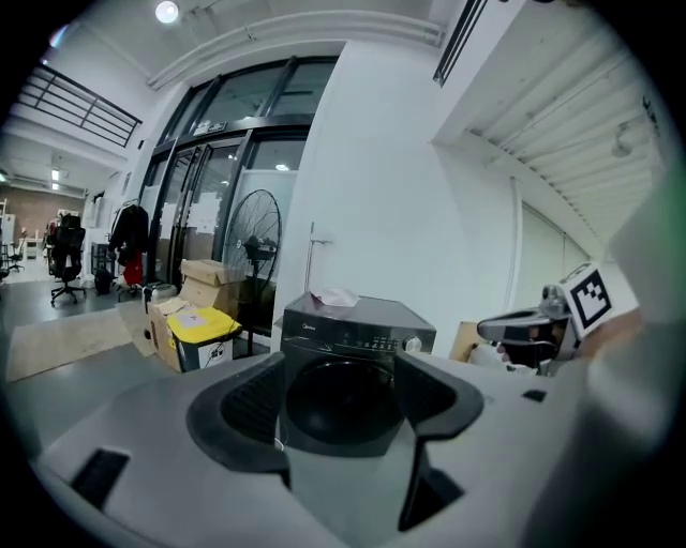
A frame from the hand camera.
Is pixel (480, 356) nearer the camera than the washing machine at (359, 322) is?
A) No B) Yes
A
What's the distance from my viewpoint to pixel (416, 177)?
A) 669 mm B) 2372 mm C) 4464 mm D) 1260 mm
D
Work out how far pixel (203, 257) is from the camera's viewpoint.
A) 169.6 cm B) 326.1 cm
A
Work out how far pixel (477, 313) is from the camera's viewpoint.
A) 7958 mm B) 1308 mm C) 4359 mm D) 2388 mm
B
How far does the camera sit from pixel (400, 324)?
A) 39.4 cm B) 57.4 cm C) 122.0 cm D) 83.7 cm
B
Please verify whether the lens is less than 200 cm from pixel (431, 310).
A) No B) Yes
B
